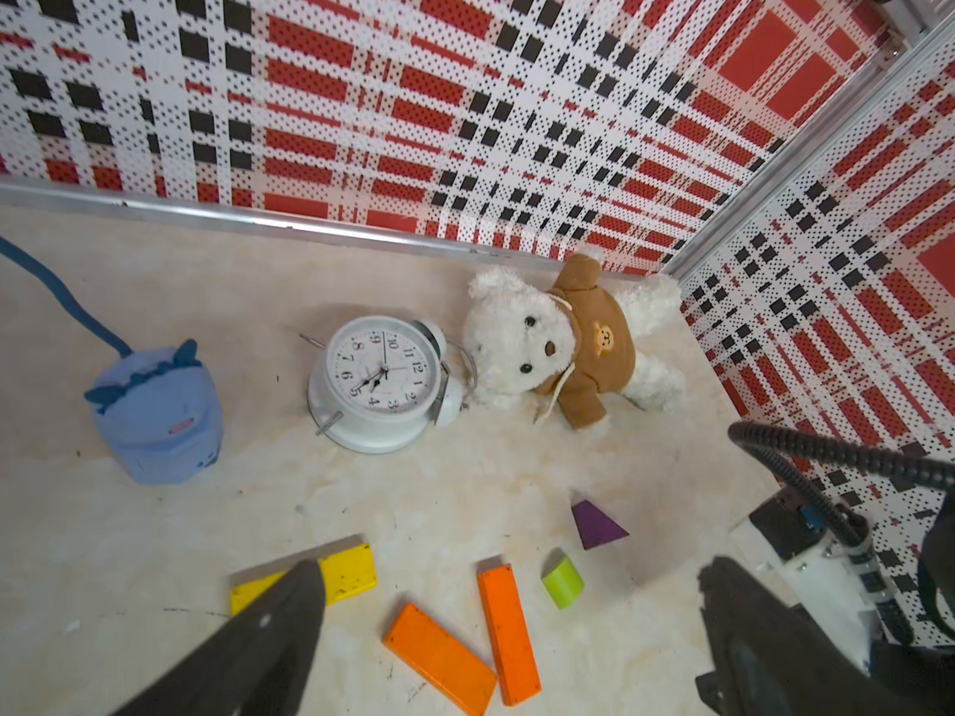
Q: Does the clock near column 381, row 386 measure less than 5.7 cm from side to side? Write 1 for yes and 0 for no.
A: 0
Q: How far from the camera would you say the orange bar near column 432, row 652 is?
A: 29.6 cm from the camera.
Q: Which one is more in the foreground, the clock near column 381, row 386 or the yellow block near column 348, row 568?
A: The yellow block is nearer the lens.
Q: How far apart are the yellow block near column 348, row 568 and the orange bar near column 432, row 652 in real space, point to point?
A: Around 8.4 cm.
